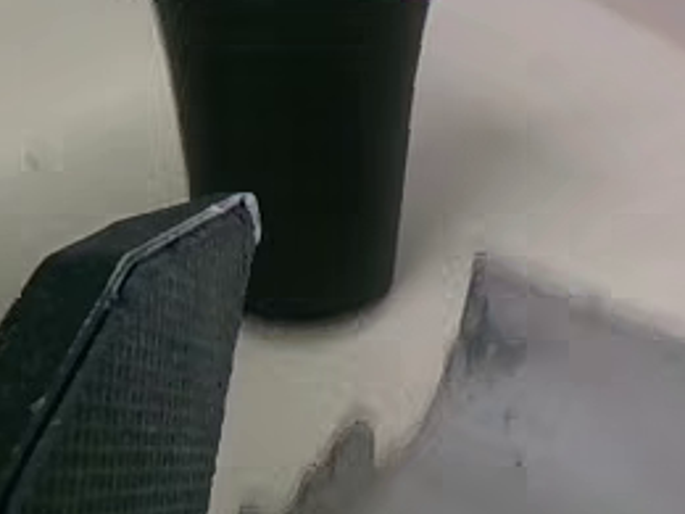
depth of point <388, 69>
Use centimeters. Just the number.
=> 27.1
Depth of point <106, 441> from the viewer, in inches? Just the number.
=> 2.9
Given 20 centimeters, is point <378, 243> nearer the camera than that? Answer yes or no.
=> No.
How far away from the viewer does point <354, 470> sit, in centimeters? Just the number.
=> 27.3
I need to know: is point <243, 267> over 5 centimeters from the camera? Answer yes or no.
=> Yes.
